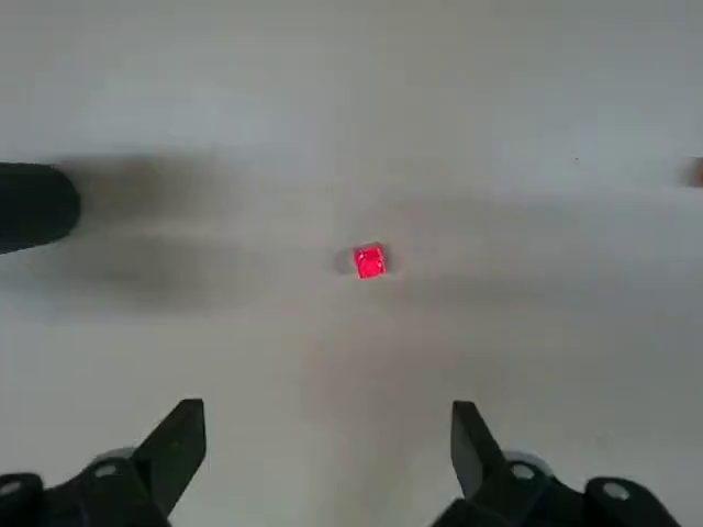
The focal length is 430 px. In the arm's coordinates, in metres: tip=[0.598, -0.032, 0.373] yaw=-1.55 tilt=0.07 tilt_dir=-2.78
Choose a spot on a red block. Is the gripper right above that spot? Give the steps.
Red block: pixel (369, 260)
Spot straight below the gripper: (344, 252)
Error right in the image ~ 0.030 m
Error up in the image ~ -0.006 m
Image right, in the arm's axes = (cos(yaw), sin(yaw)) = (cos(-1.55), sin(-1.55)) = (0.021, -1.000)
Image up, in the arm's axes = (-sin(yaw), cos(yaw)) = (1.000, 0.021)
Move = error right * image right + error up * image up = 0.030 * (0.021, -1.000) + (-0.006) * (1.000, 0.021) = (-0.005, -0.030) m
Target = tip + move = (0.598, -0.032) + (-0.005, -0.030) = (0.593, -0.062) m
Distance to move = sqrt((-0.005)**2 + (-0.030)**2) = 0.030 m
Lined up (within 0.02 m)? 0.030 >= 0.02, so no
